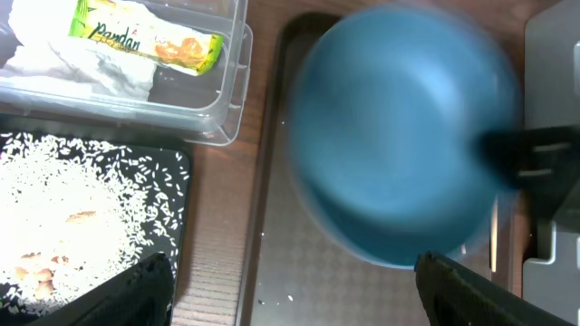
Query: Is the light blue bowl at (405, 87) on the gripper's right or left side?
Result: right
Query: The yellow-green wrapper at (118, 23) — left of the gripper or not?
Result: yes
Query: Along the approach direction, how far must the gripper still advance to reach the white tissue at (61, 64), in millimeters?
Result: about 210 millimeters
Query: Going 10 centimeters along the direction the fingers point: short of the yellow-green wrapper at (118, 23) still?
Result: yes
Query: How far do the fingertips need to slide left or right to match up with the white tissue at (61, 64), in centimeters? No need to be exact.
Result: 21 centimeters left
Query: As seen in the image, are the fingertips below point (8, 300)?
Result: no
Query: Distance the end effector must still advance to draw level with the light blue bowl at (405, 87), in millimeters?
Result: about 238 millimeters
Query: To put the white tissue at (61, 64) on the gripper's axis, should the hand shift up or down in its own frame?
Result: up
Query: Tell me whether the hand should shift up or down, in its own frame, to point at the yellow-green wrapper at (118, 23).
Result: up
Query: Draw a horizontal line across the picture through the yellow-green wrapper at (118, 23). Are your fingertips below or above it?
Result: below
